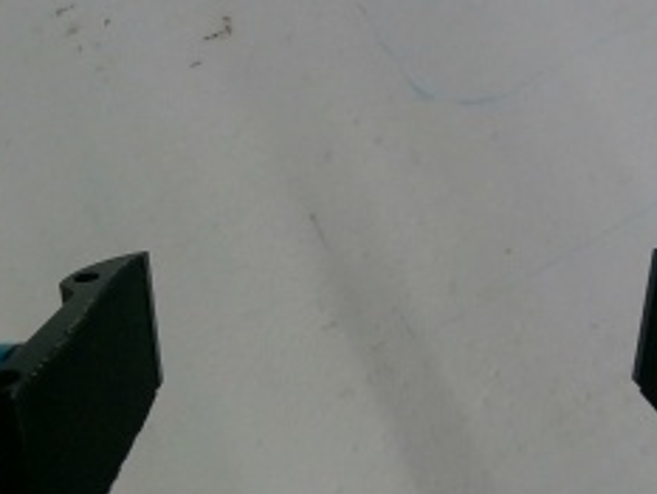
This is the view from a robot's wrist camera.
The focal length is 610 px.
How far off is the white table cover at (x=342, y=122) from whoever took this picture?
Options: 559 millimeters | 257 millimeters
257 millimeters

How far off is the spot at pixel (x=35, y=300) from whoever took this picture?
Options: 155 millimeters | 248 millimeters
248 millimeters

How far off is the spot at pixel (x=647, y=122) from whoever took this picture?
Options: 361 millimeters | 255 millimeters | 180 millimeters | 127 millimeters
255 millimeters

